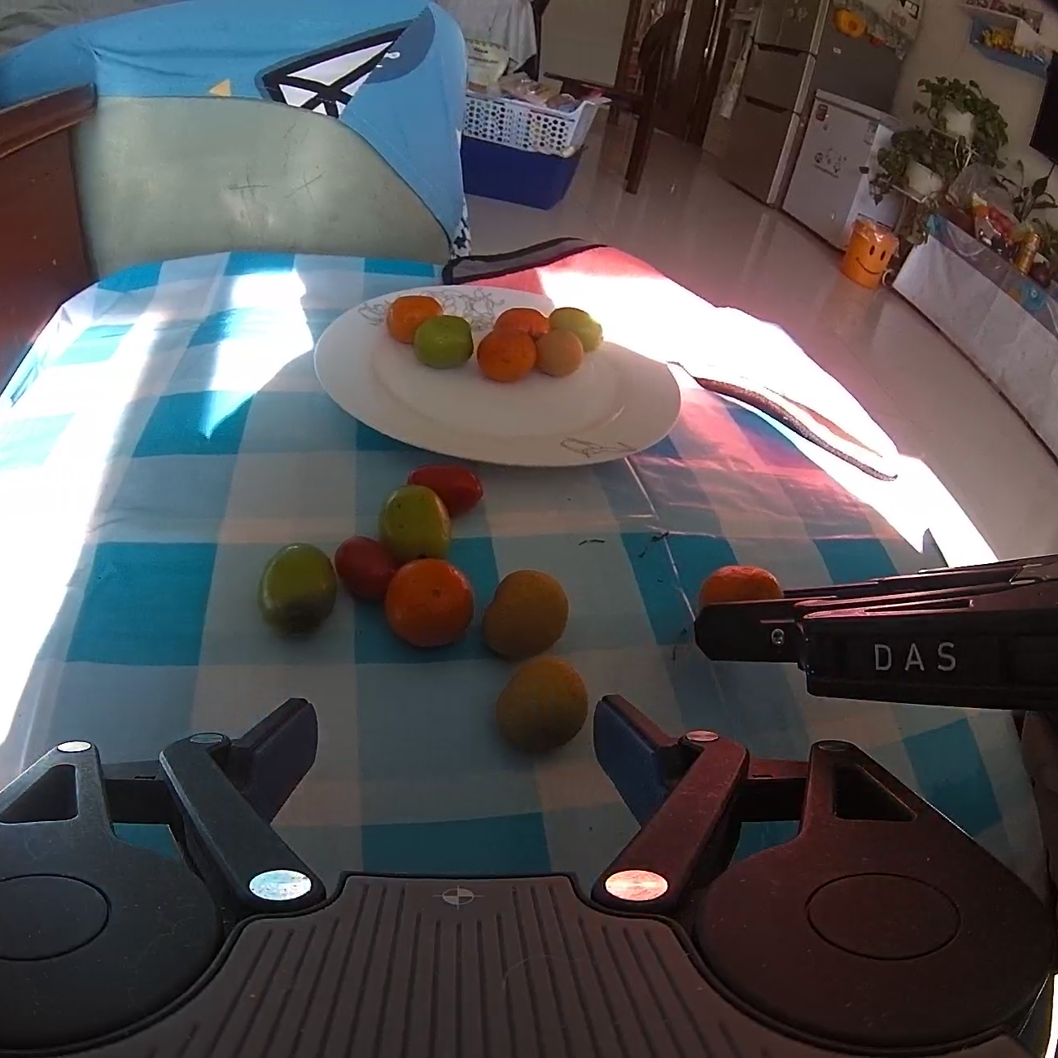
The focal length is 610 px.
The width across the yellow-green fruit at pixel <542, 706> works out to 31 mm.
Out of the red fruit at pixel <366, 567> and the blue cover at pixel <384, 67>, the one further from the camera is the blue cover.
The distance between the lens and the yellow-green fruit at pixel <542, 706> is 183 mm.
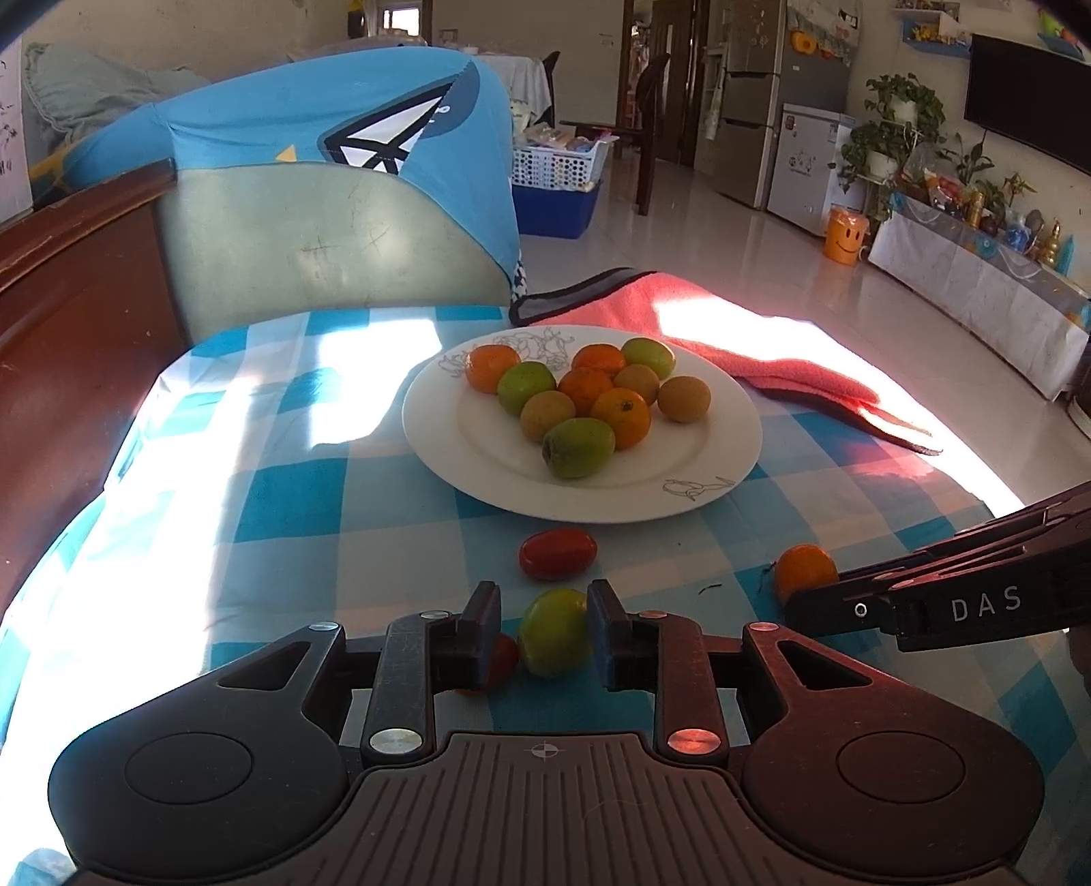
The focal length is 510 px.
The width across the green fruit at pixel <577, 447> works out to 36 mm.
Out of the green fruit at pixel <577, 447> and the pink towel at pixel <785, 358>, the one further from the camera is the pink towel.
The distance between the lens and the white plate at pixel <460, 432> is 271 mm.
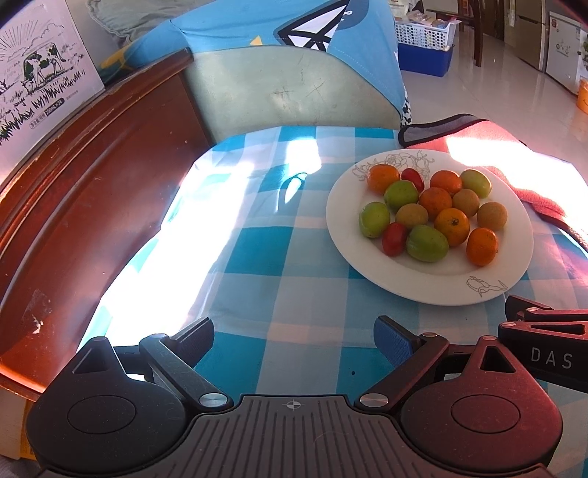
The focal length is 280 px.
The distance between the lens and the small red tomato at pixel <395, 236> is 210 mm.
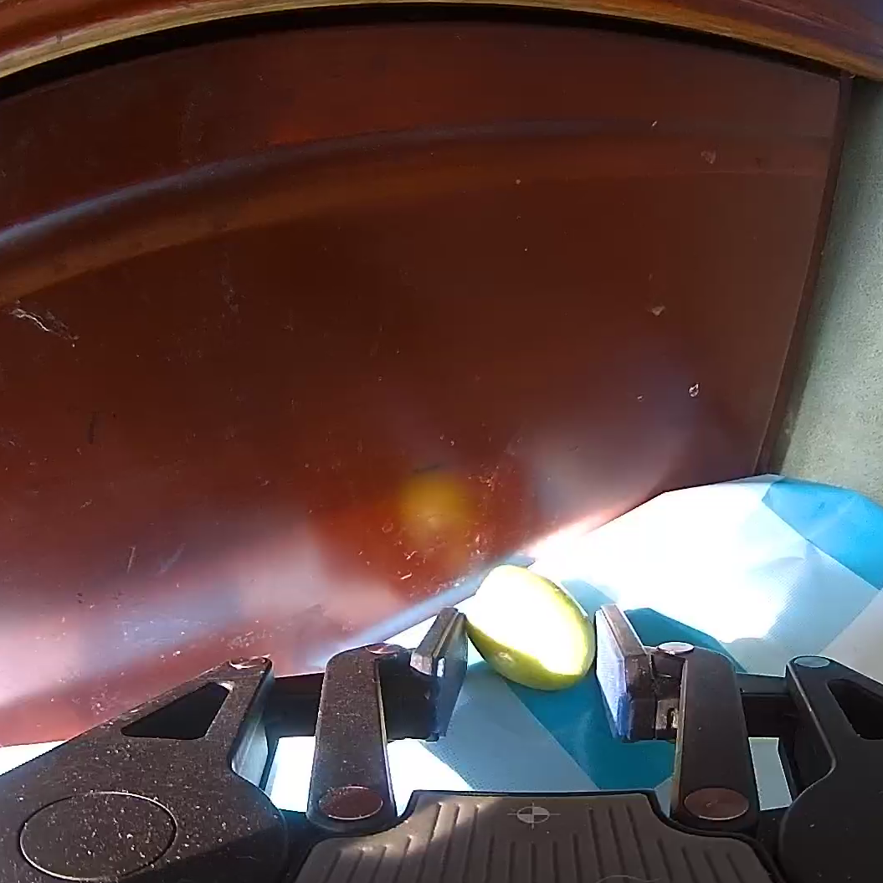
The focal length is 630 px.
The distance between the lens and the green fruit at pixel <526, 627> is 143 mm.
